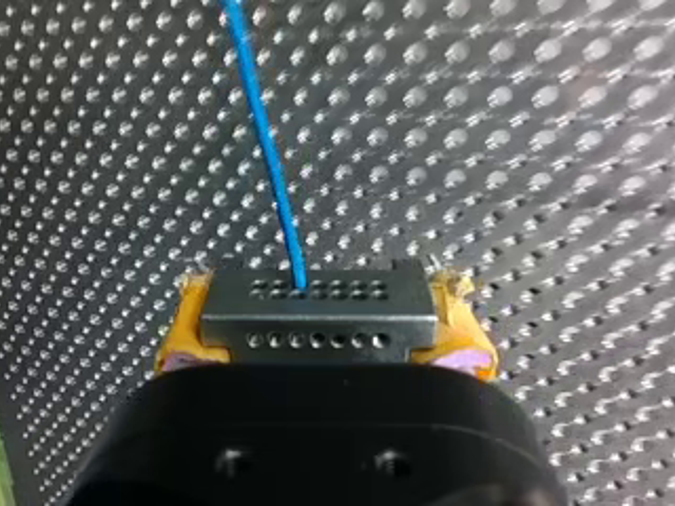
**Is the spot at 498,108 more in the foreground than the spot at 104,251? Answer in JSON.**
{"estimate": true}

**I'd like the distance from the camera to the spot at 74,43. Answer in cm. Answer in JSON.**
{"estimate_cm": 37.5}

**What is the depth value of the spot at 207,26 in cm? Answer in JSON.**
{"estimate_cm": 34.0}

